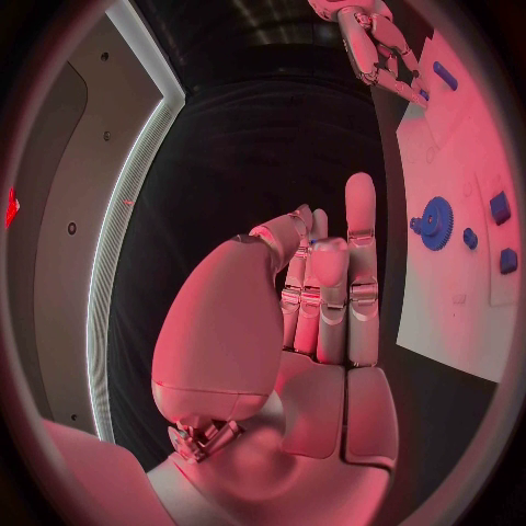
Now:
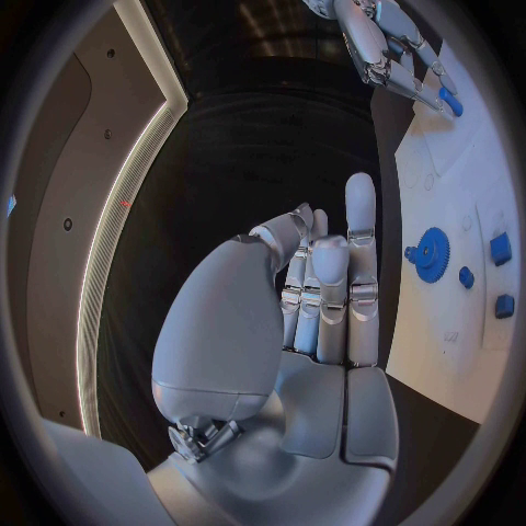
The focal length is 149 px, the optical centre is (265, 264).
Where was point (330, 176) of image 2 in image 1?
[332, 158]
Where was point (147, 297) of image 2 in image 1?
[155, 292]
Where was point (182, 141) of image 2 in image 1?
[182, 136]
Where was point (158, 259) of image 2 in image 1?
[164, 253]
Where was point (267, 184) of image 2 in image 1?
[270, 170]
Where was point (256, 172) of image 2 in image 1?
[259, 159]
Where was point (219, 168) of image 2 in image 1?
[221, 158]
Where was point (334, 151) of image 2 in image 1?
[336, 133]
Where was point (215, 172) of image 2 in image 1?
[217, 162]
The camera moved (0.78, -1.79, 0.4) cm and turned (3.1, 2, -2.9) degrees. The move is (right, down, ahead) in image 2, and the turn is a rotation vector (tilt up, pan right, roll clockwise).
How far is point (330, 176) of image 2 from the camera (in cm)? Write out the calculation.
In image 1: (332, 158)
Lens distortion: too large to triangulate
Depth by eye: about 59.4 cm
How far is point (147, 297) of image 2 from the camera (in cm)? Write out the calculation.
In image 1: (155, 292)
Lens distortion: too large to triangulate
Depth by eye: about 71.5 cm
